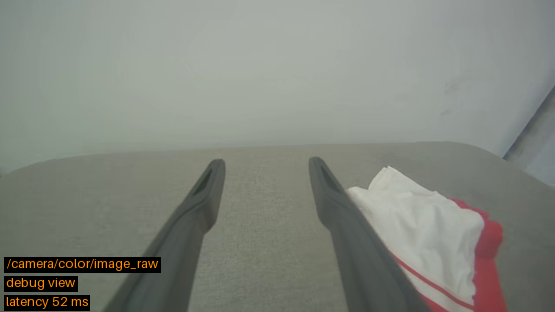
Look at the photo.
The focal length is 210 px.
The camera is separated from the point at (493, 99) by 75 cm.
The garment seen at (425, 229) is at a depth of 20 cm.
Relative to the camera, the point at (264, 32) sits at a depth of 50 cm.
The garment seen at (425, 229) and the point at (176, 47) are 56 cm apart.
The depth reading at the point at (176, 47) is 47 cm.
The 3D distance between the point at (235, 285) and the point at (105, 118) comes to 54 cm.
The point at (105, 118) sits 52 cm from the camera.
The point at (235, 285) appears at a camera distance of 21 cm.
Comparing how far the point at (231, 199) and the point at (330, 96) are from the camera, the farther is the point at (330, 96).
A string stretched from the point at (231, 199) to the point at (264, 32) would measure 40 cm.
